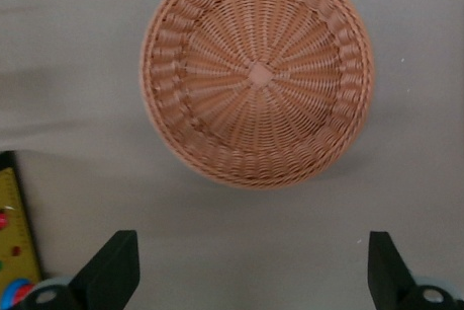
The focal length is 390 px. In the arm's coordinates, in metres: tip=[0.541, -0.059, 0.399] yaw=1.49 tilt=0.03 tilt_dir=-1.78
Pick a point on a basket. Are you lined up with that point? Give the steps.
Basket: at (257, 56)
Where the gripper would land: (284, 104)
Error right in the picture ≈ -0.035 m
Error up in the picture ≈ 0.066 m
Picture right, in the arm's axes = (cos(yaw), sin(yaw)) = (cos(1.49), sin(1.49)) = (0.081, 0.997)
Picture up, in the arm's axes = (-sin(yaw), cos(yaw)) = (-0.997, 0.081)
Move = error right × picture right + error up × picture up = -0.035 × (0.081, 0.997) + 0.066 × (-0.997, 0.081) = (-0.069, -0.030) m
Goal = tip + move = (0.541, -0.059) + (-0.069, -0.030) = (0.472, -0.089) m
Distance to move = √((-0.069)² + (-0.030)²) = 0.075 m
Lined up (within 0.02 m)? 0.075 ≥ 0.02, so no
